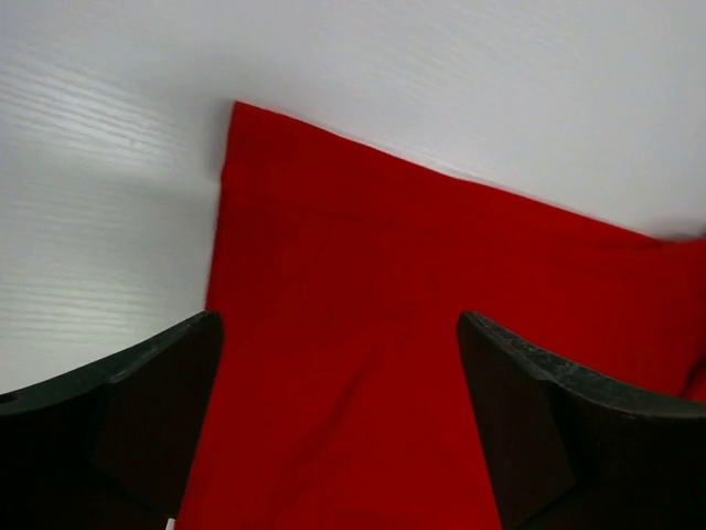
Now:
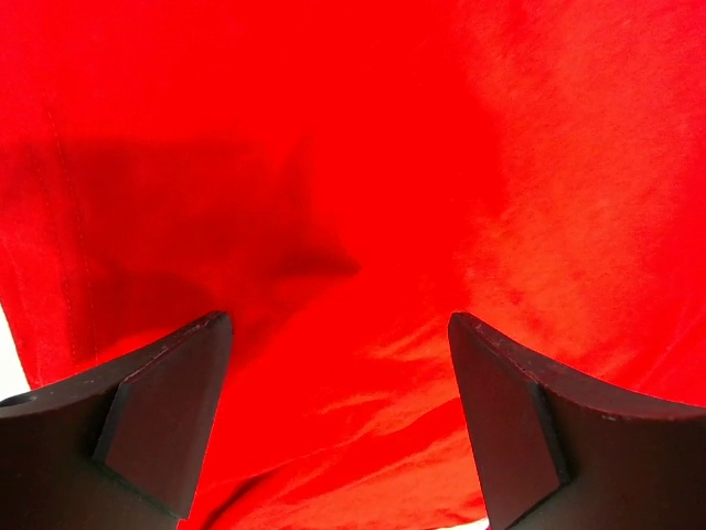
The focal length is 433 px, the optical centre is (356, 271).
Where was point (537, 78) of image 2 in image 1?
hidden
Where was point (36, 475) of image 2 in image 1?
on the gripper
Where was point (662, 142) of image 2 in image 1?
hidden
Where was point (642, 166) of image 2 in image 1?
hidden
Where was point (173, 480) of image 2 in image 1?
on the gripper
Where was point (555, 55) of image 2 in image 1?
hidden
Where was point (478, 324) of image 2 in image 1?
on the gripper
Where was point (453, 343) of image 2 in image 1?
on the gripper
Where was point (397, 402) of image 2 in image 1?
out of view
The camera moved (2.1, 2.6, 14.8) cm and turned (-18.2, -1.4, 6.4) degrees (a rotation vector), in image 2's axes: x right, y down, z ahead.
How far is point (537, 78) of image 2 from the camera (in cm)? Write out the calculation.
Same point in image 1: hidden, so can't triangulate
Estimated depth ≈ 15.7 cm
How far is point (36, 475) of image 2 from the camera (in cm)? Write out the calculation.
Same point in image 1: it moves with the camera, so can't triangulate
Estimated depth ≈ 6.1 cm
